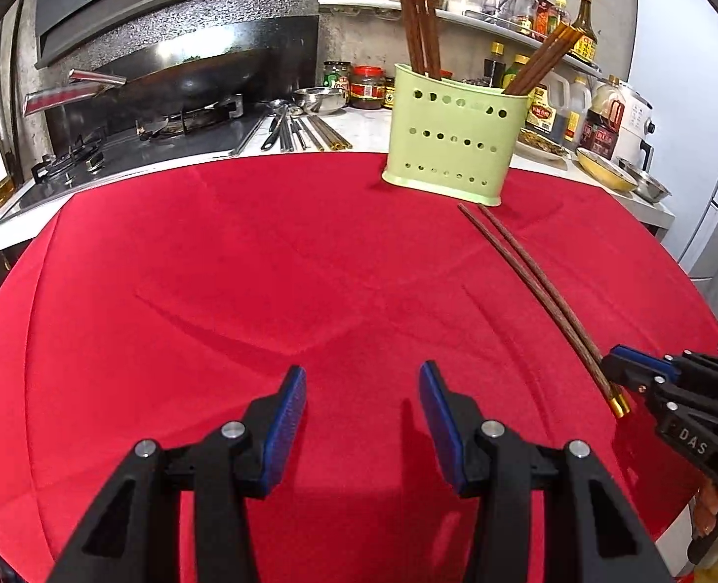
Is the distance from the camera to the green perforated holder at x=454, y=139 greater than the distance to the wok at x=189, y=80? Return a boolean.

False

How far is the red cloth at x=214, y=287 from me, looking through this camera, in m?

0.199 meters

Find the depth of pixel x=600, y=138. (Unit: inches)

22.2 inches

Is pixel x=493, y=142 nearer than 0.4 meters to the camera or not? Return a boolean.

True

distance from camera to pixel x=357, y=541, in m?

0.099 meters

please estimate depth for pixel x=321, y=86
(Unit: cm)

65.7 centimeters

